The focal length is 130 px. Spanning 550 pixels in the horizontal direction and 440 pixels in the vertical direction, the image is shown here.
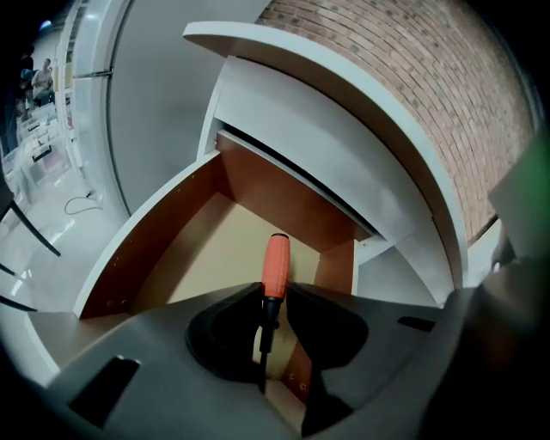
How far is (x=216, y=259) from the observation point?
0.201m

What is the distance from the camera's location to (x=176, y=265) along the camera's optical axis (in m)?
0.170

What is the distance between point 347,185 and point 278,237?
98 millimetres

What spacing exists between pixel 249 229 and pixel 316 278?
17.0 cm

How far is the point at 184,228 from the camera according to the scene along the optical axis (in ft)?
0.651

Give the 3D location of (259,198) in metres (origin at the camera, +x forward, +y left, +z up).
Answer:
(0.226, 0.027, 0.039)

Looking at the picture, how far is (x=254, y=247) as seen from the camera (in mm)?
237

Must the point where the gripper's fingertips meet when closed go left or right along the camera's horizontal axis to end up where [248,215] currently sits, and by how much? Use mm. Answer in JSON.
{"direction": "left", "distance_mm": 61}

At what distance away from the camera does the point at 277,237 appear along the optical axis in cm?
11.8

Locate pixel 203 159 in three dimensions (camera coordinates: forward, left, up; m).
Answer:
(0.160, 0.100, 0.085)

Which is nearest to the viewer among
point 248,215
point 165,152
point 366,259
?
point 366,259

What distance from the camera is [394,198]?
11.9 cm

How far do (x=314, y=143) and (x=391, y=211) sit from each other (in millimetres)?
126

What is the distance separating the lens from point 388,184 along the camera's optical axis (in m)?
0.113

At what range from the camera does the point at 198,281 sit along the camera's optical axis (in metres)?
0.174

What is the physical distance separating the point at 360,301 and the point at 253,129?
17.6 cm

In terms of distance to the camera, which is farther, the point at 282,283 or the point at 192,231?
the point at 192,231

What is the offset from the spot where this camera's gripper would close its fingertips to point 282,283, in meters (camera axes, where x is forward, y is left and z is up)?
(-0.008, 0.002, 0.001)

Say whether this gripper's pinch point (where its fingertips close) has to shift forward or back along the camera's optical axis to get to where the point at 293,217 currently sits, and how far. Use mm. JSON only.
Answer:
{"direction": "forward", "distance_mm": 122}

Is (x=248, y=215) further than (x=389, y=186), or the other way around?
(x=248, y=215)

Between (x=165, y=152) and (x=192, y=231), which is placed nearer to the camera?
(x=192, y=231)

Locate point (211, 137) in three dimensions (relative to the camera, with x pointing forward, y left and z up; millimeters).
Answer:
(153, 87, 116)

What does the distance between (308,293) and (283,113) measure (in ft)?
0.517

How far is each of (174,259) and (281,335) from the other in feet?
0.731

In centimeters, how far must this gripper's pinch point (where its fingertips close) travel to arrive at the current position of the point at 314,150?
13.0

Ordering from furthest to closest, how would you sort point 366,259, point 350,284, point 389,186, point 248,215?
1. point 248,215
2. point 366,259
3. point 350,284
4. point 389,186

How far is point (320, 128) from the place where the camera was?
106 millimetres
